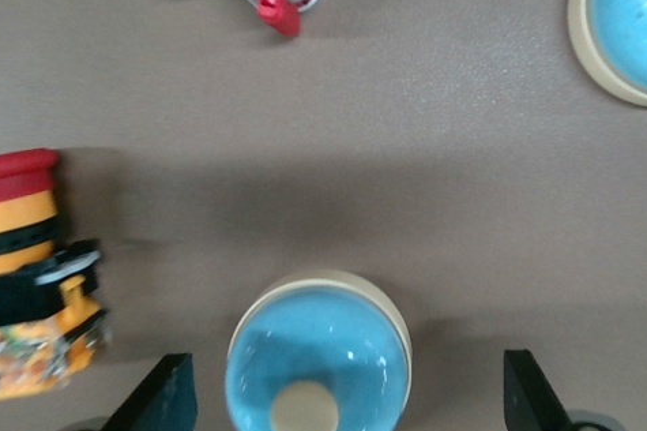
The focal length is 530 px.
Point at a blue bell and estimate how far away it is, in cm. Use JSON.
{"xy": [319, 390], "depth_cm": 15.3}
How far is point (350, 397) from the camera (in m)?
0.15
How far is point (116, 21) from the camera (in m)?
0.18
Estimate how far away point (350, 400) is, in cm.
15.4
